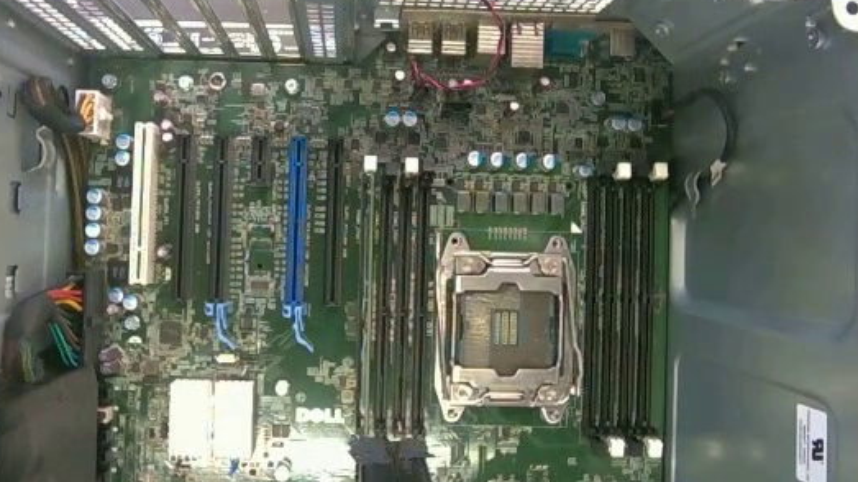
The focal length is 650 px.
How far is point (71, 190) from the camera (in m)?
0.351
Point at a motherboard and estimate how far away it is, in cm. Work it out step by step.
Location: (346, 253)
Edge pixels: (108, 301), (664, 286)
Size in pixels = √((664 − 108)² + (301 − 286)²) = 556 px
Physical size ≈ 30.6 cm
Depth = focal length × physical size / size in pixels = 650 × 30.6 / 556 = 35.8 cm
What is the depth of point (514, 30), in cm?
33.3
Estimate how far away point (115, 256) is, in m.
0.353
